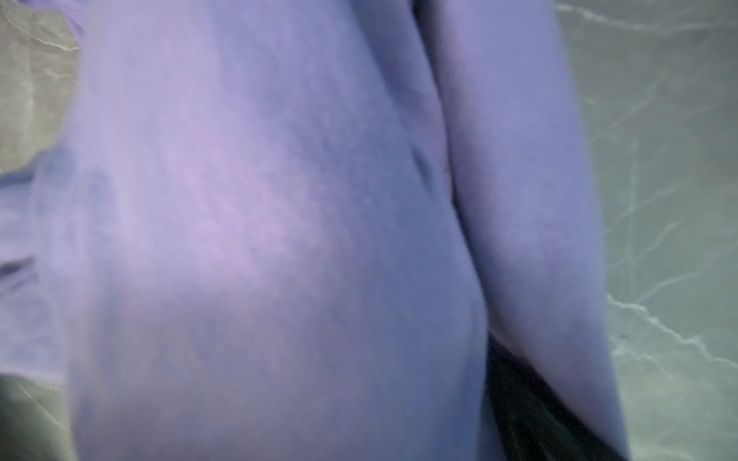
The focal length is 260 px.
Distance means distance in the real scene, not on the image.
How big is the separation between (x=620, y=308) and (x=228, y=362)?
0.13 metres

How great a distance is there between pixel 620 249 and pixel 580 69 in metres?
0.06

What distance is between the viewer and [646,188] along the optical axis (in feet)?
0.29

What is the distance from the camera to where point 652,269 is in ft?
0.29

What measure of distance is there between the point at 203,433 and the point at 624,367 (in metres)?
0.14

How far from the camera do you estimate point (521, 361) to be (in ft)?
0.26

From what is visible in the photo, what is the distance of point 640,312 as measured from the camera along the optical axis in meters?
0.09

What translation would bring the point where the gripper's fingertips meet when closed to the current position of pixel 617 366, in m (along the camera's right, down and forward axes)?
(0.095, -0.001, 0.001)

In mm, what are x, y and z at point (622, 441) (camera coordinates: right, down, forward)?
(64, 50, 64)

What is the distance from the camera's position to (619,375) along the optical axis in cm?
9.5

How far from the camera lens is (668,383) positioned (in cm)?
9.2

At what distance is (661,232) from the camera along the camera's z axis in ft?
0.29

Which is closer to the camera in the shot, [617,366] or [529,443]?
[529,443]

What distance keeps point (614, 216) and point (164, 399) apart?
0.471 feet

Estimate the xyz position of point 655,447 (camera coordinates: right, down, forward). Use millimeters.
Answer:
(107, 77, 94)

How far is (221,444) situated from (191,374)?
1.6cm

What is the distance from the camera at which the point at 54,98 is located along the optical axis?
153mm

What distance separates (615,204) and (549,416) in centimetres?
7.1

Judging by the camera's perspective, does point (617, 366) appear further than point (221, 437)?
Yes

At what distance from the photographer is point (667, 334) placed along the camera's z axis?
0.297 feet

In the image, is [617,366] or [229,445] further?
[617,366]

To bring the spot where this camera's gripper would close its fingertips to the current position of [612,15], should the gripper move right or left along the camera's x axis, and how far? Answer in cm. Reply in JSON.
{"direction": "right", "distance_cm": 8.5}

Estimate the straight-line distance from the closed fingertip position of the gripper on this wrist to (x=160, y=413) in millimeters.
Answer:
58

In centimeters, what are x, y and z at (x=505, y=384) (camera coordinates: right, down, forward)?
(4.4, 4.6, 7.9)
